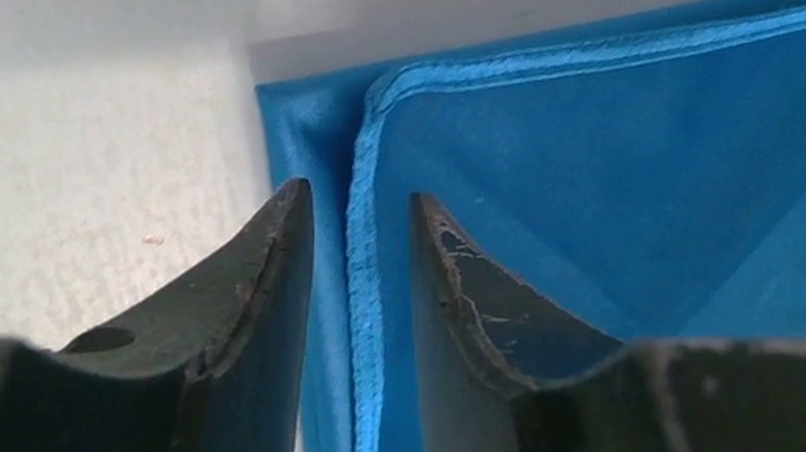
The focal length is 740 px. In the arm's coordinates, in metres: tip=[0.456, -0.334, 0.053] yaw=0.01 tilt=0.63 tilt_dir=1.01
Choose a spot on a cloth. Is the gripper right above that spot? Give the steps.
Cloth: pixel (668, 152)
Going straight down, the gripper lands at: (310, 154)
Error right in the picture ≈ 0.115 m
Error up in the picture ≈ -0.019 m
Picture right, in the arm's axes = (cos(yaw), sin(yaw)) = (cos(0.01), sin(0.01)) = (1.000, 0.010)
Picture up, in the arm's axes = (-sin(yaw), cos(yaw)) = (-0.010, 1.000)
Move = error right × picture right + error up × picture up = 0.115 × (1.000, 0.010) + (-0.019) × (-0.010, 1.000) = (0.115, -0.018) m
Target = tip + move = (0.456, -0.334) + (0.115, -0.018) = (0.571, -0.352) m
Length of the move = √(0.115² + (-0.018)²) = 0.116 m
Lined up (within 0.02 m)? 0.116 ≥ 0.02, so no
